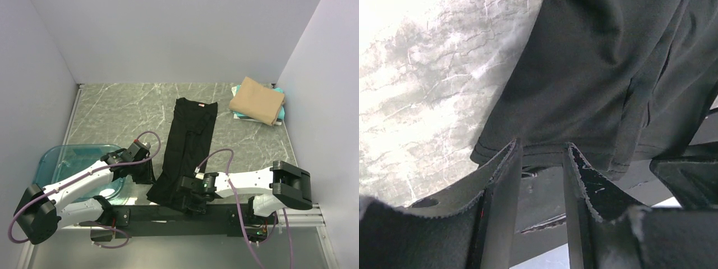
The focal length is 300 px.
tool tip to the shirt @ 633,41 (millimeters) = 92
